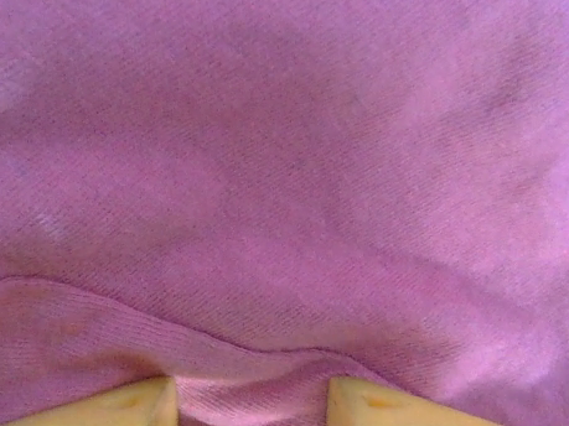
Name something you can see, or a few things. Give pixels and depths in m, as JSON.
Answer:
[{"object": "pink t-shirt", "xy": [258, 144], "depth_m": 0.084}]

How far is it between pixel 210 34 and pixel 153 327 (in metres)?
0.05

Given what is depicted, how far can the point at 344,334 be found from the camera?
92 mm

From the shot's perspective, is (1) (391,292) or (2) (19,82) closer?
(2) (19,82)

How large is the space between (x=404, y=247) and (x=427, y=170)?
0.049 ft

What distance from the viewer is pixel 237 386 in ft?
0.30

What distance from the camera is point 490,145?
92mm

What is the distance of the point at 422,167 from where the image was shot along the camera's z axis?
0.09 metres

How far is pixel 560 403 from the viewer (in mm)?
109

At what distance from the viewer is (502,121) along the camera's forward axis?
9.2cm

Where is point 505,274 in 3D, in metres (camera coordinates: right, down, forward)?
(0.044, 0.012, 0.101)

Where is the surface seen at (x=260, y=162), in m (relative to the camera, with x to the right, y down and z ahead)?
(-0.004, -0.009, 0.085)

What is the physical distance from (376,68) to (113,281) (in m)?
0.06

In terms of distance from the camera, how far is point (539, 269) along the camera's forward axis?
0.336 feet

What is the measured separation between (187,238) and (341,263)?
1.13 inches

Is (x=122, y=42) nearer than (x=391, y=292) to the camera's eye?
Yes

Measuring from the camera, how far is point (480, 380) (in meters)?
0.10
